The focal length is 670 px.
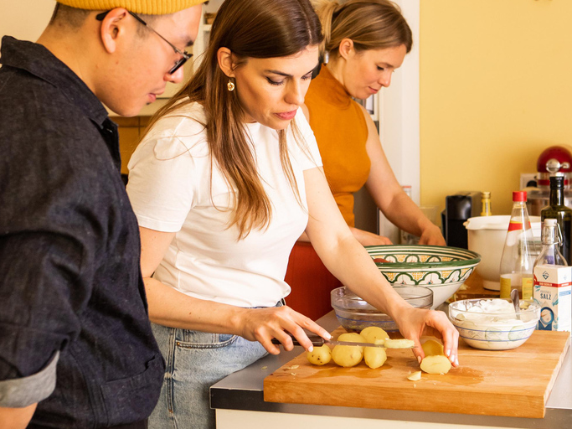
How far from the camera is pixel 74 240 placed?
1.95 feet

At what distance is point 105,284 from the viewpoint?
70cm

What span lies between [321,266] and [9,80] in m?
1.22

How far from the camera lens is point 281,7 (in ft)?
3.74

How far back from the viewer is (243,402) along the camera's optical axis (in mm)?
1069

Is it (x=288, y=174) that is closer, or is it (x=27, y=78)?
(x=27, y=78)

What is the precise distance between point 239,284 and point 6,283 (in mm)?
634

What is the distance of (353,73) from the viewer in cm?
216

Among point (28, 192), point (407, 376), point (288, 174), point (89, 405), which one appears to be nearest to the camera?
point (28, 192)

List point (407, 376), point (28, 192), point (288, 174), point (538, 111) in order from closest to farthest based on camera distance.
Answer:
1. point (28, 192)
2. point (407, 376)
3. point (288, 174)
4. point (538, 111)

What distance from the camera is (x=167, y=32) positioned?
0.73 m

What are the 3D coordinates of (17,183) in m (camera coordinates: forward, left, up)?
(0.60, 0.24, 0.03)

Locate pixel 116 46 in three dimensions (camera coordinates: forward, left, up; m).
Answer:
(0.70, 0.18, 0.18)

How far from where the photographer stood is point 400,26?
2.13 m

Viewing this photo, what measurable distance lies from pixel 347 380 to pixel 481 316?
1.15 feet

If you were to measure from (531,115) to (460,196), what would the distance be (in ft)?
1.92

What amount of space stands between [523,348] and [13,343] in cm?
89

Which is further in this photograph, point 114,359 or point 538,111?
point 538,111

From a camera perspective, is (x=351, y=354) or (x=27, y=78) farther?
(x=351, y=354)

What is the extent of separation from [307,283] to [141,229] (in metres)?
0.80

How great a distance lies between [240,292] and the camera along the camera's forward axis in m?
1.18

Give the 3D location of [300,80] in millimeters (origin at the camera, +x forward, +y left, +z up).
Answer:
(1186, -25, 238)

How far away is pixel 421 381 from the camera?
3.28ft
